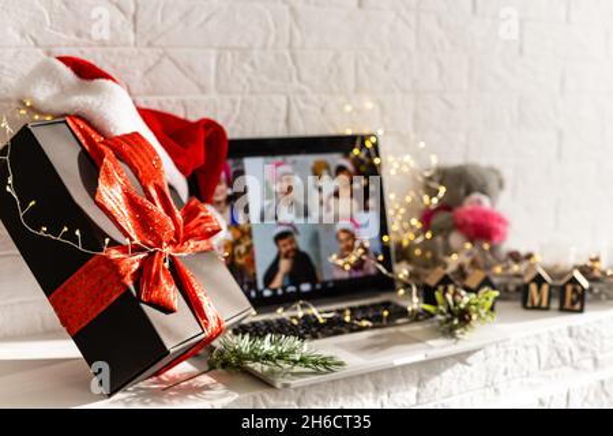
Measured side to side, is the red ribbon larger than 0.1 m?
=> Yes
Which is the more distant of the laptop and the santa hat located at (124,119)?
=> laptop
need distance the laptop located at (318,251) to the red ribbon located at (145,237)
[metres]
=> 0.40
